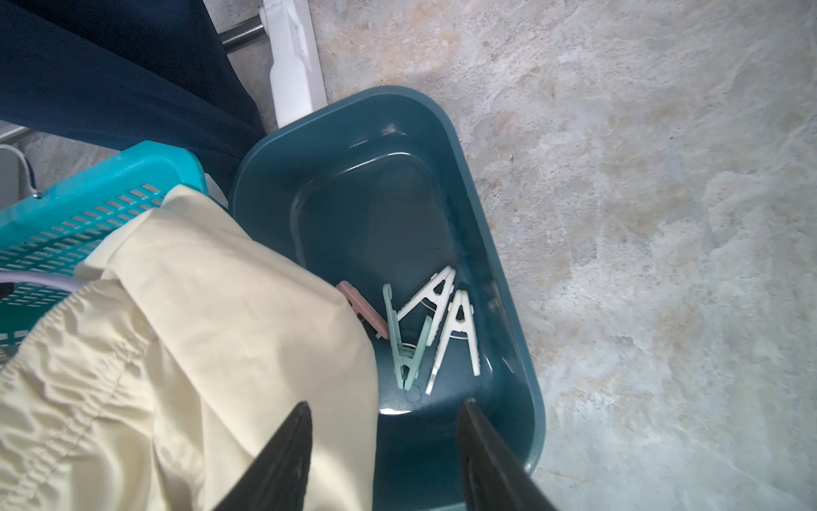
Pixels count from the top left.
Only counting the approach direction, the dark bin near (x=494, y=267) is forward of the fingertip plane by 0.084 m.
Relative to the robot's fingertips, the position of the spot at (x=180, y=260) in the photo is higher.
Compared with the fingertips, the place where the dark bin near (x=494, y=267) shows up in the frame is higher.
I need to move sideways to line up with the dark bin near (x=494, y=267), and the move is 0.059 m to the right.
